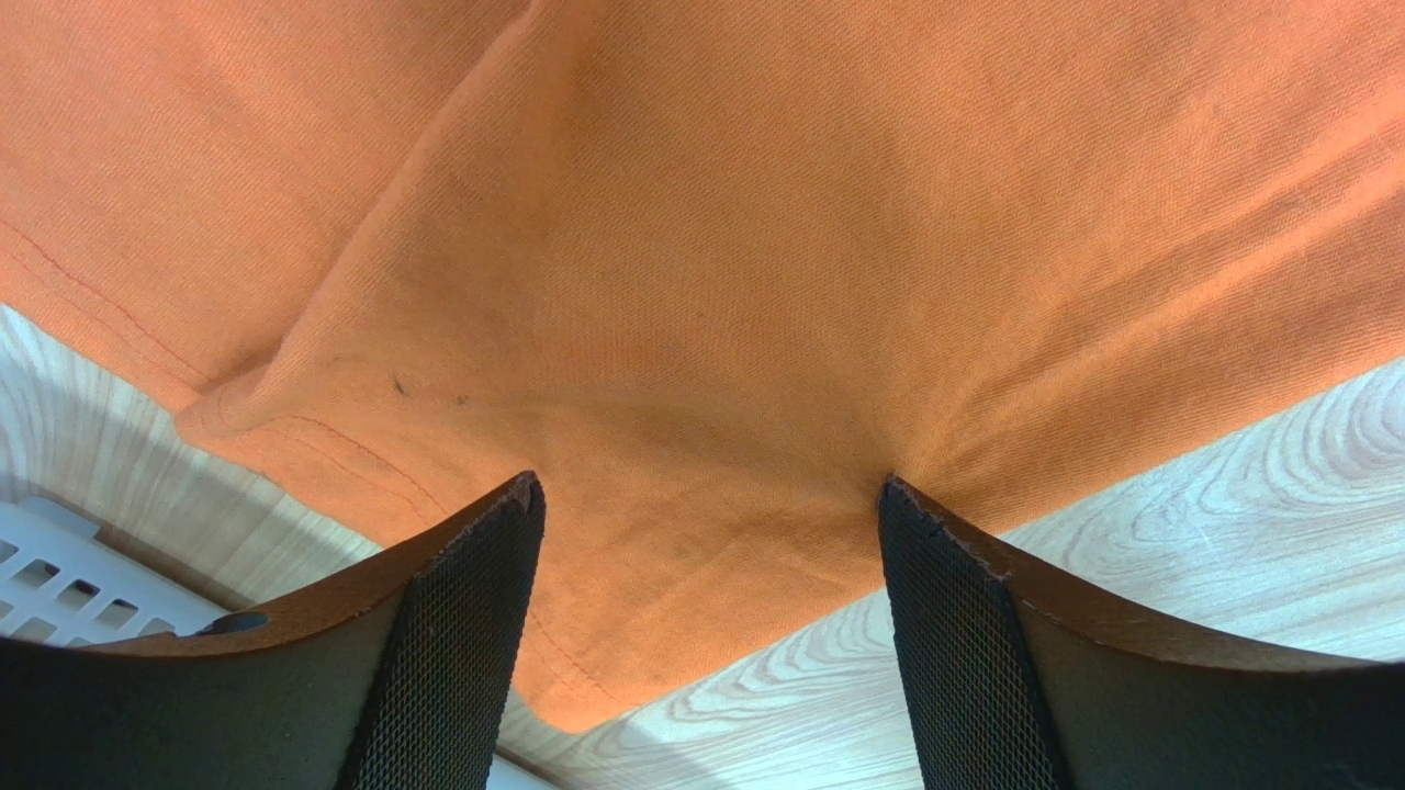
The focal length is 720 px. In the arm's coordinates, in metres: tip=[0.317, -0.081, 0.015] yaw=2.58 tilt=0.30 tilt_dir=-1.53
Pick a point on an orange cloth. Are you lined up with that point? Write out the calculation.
Orange cloth: pixel (715, 256)
Where the gripper would land: (709, 493)
Error right in the picture ≈ 0.001 m
Error up in the picture ≈ 0.053 m
Picture right, in the arm's axes = (cos(yaw), sin(yaw)) = (cos(2.58), sin(2.58)) = (-0.846, 0.533)
Picture up, in the arm's axes = (-sin(yaw), cos(yaw)) = (-0.533, -0.846)
Move = error right · picture right + error up · picture up = 0.001 · (-0.846, 0.533) + 0.053 · (-0.533, -0.846) = (-0.029, -0.044) m
Goal = tip + move = (0.317, -0.081) + (-0.029, -0.044) = (0.288, -0.125) m
Distance to move = √((-0.029)² + (-0.044)²) = 0.053 m
Lined up (within 0.02 m)? 0.053 ≥ 0.02, so no
